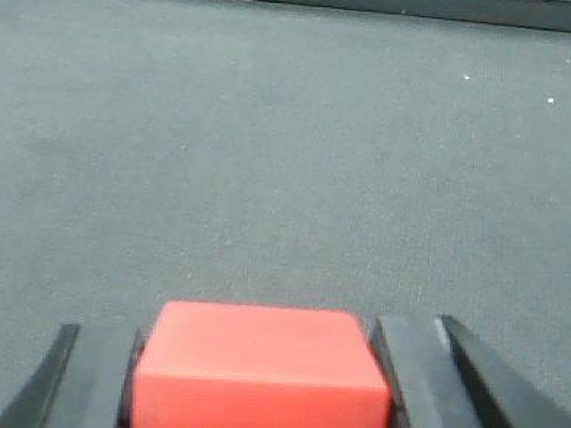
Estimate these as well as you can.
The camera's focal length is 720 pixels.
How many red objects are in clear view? Just one.
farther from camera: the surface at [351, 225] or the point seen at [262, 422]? surface at [351, 225]
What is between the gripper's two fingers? A red block-like object is between the gripper's fingers.
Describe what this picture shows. A gripper's grey fingers are on either side of a smooth red block-like object, above a plain dark grey surface.
